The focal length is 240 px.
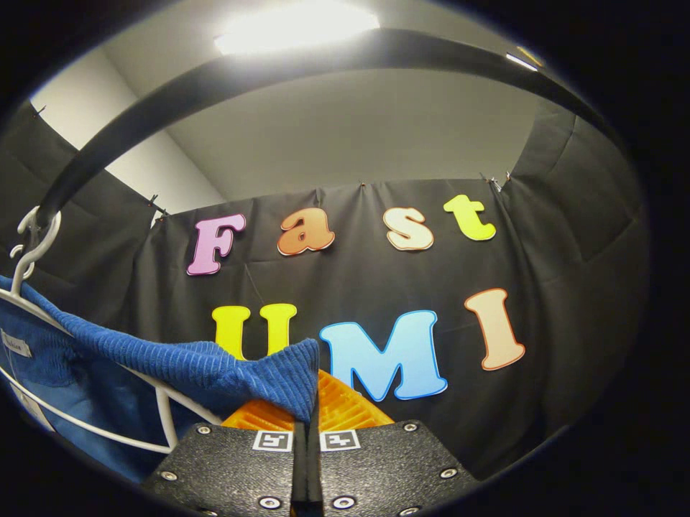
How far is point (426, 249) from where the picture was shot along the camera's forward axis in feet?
2.746

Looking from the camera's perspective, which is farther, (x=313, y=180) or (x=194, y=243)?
(x=313, y=180)

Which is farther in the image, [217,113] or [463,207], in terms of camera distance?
[217,113]

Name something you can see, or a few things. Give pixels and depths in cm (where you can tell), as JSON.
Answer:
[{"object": "blue garment", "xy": [182, 366], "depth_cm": 9.0}, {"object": "rail", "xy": [290, 68]}]

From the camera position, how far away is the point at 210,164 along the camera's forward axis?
194.7 centimetres

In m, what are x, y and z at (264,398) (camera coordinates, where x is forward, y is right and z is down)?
(0.085, -0.035, 0.075)

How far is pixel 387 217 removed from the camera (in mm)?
932

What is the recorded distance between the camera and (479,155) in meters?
2.063

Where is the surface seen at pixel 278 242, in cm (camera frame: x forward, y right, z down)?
(92.5, -27.3, -7.7)

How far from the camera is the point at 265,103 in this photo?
1381 millimetres

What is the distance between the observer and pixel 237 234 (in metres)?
0.950

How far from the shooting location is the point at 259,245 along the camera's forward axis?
919 mm

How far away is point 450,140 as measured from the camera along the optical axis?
1.903 metres

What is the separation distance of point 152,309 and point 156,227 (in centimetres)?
60.0

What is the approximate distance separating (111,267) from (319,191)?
112.0 cm

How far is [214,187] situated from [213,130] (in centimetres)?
95.3

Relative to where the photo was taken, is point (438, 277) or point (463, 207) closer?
point (438, 277)

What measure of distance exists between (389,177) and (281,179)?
123.6cm
